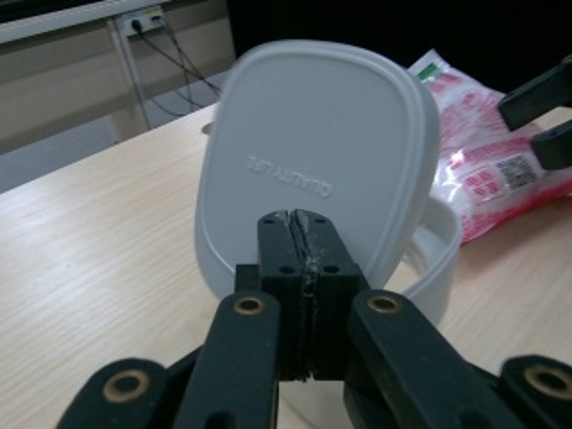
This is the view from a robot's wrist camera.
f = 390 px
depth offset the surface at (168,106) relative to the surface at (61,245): 1306 mm.
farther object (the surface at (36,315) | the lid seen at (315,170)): The surface at (36,315).
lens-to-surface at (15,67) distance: 1231 mm.
